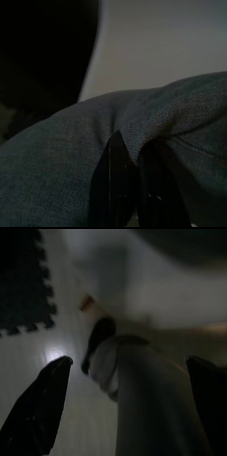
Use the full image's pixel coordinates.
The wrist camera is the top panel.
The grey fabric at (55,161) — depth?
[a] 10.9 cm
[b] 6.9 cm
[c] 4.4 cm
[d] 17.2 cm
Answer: a
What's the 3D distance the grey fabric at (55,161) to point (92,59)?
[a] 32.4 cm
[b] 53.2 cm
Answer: a
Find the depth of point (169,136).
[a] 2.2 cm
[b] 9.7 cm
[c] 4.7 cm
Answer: b
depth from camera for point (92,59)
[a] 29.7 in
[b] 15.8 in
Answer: b
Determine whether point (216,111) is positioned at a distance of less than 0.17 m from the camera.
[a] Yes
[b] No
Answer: a
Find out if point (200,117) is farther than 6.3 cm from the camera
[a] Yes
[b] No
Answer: a
